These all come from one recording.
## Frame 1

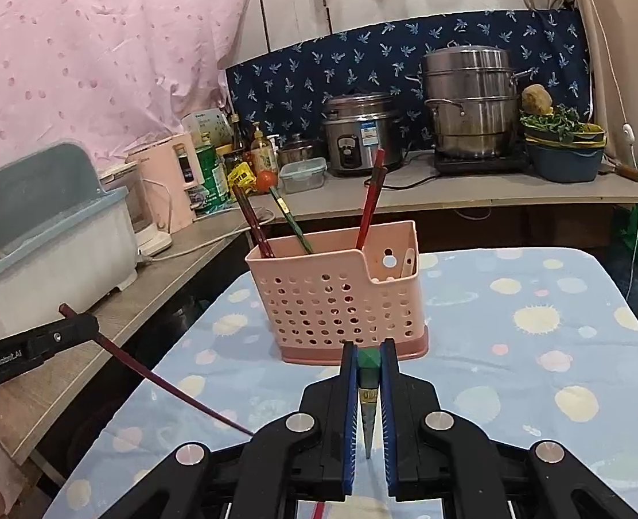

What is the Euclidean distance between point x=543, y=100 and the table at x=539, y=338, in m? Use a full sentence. The table at x=539, y=338 lies at a distance from point x=543, y=100 of about 0.871 m.
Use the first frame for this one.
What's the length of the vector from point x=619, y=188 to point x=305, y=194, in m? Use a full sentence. Going straight from point x=619, y=188 to point x=305, y=194 covers 0.886 m.
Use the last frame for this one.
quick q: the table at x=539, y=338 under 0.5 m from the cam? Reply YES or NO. YES
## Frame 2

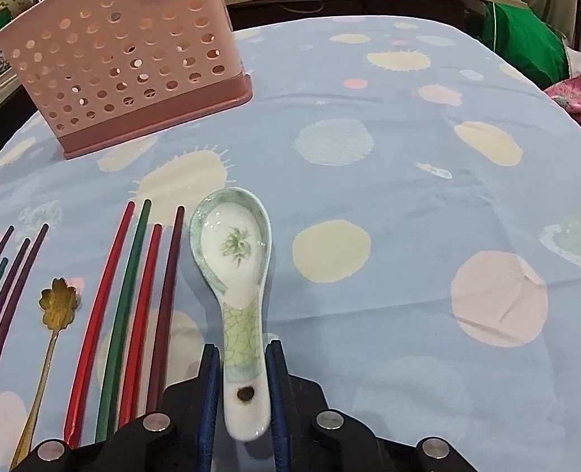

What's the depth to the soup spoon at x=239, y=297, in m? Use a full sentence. The soup spoon at x=239, y=297 lies at roughly 0.134 m from the camera.
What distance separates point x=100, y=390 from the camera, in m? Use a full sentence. The estimated depth of point x=100, y=390 from the camera is 0.122 m.
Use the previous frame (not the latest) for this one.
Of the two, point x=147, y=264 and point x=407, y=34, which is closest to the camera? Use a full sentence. When point x=147, y=264 and point x=407, y=34 are compared by distance to the camera, the closer is point x=147, y=264.
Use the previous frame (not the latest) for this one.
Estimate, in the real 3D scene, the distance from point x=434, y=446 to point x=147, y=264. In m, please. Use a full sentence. The 3D distance between point x=434, y=446 and point x=147, y=264 comes to 0.776 m.
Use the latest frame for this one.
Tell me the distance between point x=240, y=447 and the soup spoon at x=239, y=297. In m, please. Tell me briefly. Straight-line distance, point x=240, y=447 to the soup spoon at x=239, y=297: 0.058 m.
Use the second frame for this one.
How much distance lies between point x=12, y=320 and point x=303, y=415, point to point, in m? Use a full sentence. The estimated distance from point x=303, y=415 to point x=12, y=320 is 0.186 m.
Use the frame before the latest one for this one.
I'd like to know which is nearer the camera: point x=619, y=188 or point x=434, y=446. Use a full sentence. Measured from the camera, the closer of point x=619, y=188 and point x=434, y=446 is point x=434, y=446.
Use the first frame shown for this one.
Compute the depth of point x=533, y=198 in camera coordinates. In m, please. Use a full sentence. In camera coordinates, point x=533, y=198 has a depth of 0.692 m.
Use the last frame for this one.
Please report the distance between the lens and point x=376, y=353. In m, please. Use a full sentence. The image puts point x=376, y=353 at a depth of 0.119 m.
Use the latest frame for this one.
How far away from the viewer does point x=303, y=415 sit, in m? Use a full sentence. Point x=303, y=415 lies at roughly 0.077 m from the camera.
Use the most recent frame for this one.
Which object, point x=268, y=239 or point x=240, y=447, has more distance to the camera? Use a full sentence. Between point x=240, y=447 and point x=268, y=239, the one that lies farther from the camera is point x=268, y=239.
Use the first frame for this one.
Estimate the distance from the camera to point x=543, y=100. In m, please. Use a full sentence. From the lens, point x=543, y=100 is about 0.844 m away.
